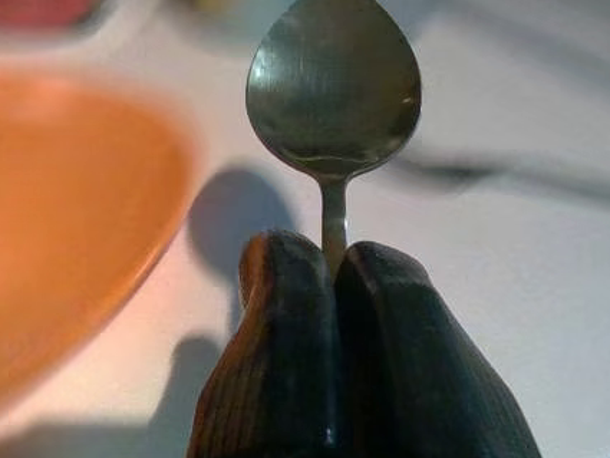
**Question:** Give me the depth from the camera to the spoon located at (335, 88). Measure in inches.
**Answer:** About 5.6 in from the camera.

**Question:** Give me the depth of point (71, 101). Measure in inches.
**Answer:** About 10.0 in from the camera.

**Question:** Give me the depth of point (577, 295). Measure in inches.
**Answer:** About 8.7 in from the camera.

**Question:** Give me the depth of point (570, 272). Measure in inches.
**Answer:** About 9.1 in from the camera.

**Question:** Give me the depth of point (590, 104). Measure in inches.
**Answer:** About 14.1 in from the camera.

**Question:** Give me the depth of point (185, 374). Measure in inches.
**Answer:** About 6.5 in from the camera.

